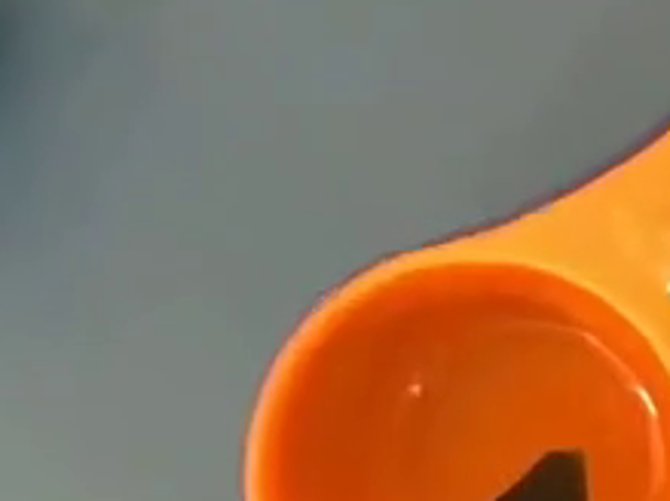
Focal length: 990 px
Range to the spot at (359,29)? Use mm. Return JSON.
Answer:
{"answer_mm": 237}
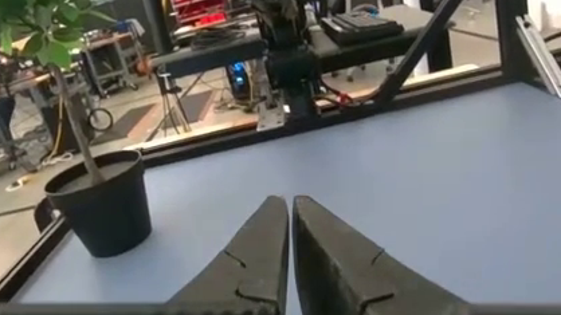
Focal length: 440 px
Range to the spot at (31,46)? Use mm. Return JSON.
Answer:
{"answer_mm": 432}
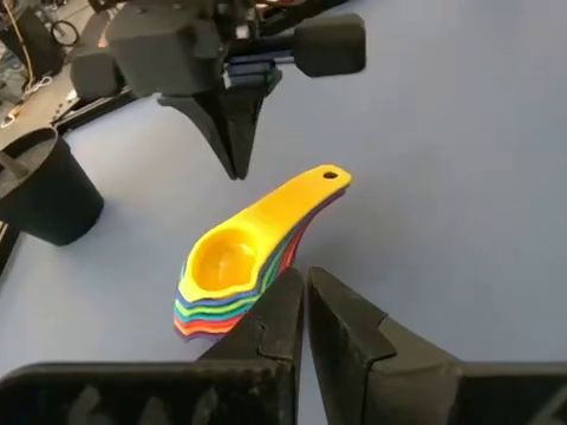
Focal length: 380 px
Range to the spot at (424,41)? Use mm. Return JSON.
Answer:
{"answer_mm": 438}
